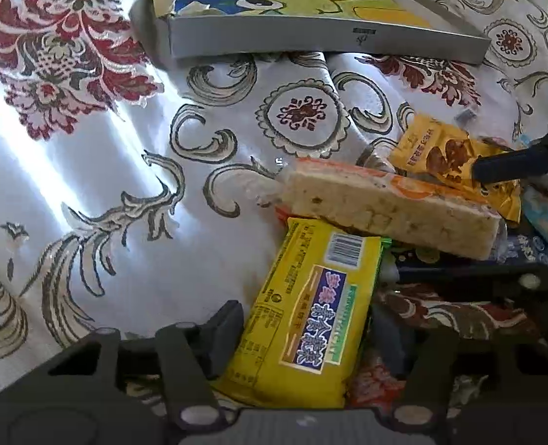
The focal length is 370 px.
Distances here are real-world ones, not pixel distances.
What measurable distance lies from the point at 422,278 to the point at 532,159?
4.03 inches

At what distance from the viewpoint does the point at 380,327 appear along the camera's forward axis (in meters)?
0.120

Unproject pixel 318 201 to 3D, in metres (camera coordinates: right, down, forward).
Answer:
(0.024, -0.011, 0.194)

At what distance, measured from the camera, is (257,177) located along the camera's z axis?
0.228 metres

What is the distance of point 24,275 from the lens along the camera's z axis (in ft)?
0.388

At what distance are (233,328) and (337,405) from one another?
5.0cm

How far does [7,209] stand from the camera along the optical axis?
0.423 feet

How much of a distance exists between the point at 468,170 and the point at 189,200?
0.615 feet

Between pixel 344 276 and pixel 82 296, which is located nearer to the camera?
pixel 82 296

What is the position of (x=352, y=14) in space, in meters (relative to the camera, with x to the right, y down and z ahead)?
(0.092, -0.257, 0.389)

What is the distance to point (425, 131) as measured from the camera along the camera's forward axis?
10.24 inches

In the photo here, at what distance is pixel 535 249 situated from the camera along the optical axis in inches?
8.33

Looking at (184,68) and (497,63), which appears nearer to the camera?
(184,68)

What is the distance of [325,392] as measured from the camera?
129 millimetres

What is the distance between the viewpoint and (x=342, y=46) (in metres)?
0.297

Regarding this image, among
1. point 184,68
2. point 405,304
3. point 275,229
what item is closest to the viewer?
point 405,304

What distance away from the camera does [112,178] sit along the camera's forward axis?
0.619ft

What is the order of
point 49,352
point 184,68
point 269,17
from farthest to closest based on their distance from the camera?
1. point 184,68
2. point 269,17
3. point 49,352

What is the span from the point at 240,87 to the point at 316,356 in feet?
0.737

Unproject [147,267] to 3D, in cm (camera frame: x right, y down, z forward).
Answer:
(-6.0, 2.1, 16.4)

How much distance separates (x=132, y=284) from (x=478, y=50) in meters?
0.414

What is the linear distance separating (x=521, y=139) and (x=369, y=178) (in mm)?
234

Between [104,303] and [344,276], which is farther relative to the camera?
[344,276]
